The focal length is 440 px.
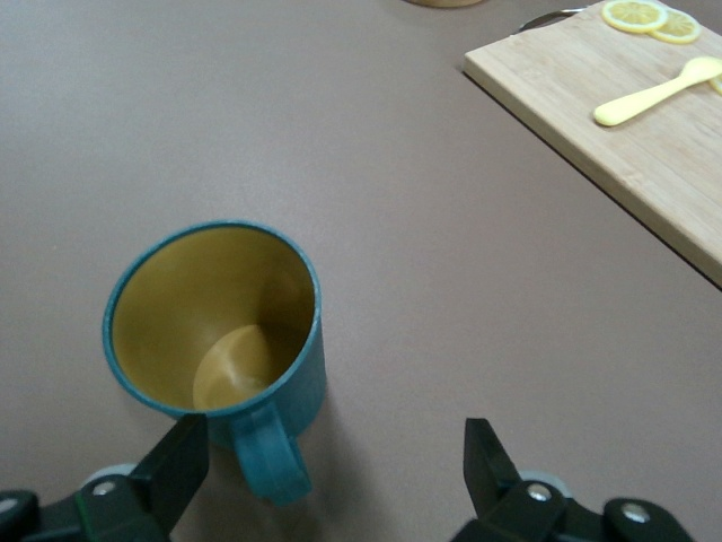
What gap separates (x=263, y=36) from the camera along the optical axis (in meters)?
0.43

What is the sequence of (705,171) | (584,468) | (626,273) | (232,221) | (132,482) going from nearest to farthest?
(132,482)
(232,221)
(584,468)
(626,273)
(705,171)

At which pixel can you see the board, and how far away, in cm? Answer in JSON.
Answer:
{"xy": [632, 125], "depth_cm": 35.0}

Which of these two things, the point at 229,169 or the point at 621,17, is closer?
the point at 229,169

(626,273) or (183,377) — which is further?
(626,273)

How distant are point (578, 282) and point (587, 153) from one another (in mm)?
113

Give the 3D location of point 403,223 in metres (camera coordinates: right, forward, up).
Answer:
(0.028, 0.312, 0.038)

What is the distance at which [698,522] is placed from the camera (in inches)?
8.59

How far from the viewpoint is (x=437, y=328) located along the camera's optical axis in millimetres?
270

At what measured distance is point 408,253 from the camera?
11.74 inches

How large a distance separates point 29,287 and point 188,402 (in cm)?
14.2

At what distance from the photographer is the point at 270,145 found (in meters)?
0.35

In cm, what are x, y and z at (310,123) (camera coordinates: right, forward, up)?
(-4.5, 36.5, 12.7)

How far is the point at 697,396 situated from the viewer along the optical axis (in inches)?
9.87

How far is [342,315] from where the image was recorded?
10.76 inches

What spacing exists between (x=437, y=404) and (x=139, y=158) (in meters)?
0.29

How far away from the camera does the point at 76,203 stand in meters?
0.31

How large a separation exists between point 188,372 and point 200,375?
11 mm
